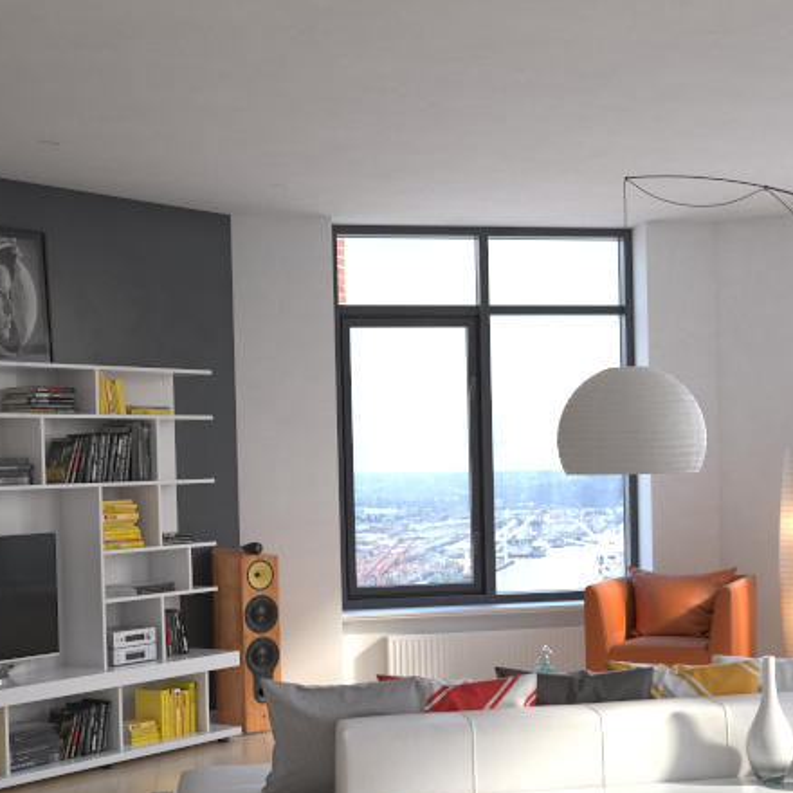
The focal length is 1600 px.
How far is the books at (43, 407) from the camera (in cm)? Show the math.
Edge pixels: (3, 407), (74, 407)
Actual size ≈ 35.9 cm
Size in the image = 74 − 3 = 71 px
Distance = focal length × actual size / size in the image = 1600 × 35.9 / 71 = 809.0 cm
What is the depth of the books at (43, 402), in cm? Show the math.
Edge pixels: (3, 402), (74, 402)
Actual size ≈ 35.9 cm
Size in the image = 74 − 3 = 71 px
Distance = focal length × actual size / size in the image = 1600 × 35.9 / 71 = 809.0 cm
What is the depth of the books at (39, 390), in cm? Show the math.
Edge pixels: (3, 391), (76, 391)
Actual size ≈ 36.4 cm
Size in the image = 76 − 3 = 73 px
Distance = focal length × actual size / size in the image = 1600 × 36.4 / 73 = 797.8 cm
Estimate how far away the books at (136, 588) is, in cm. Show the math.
Edge pixels: (104, 591), (176, 588)
Actual size ≈ 38.8 cm
Size in the image = √((176 − 104)² + (591 − 588)²) = 72 px
Distance = focal length × actual size / size in the image = 1600 × 38.8 / 72 = 862.2 cm
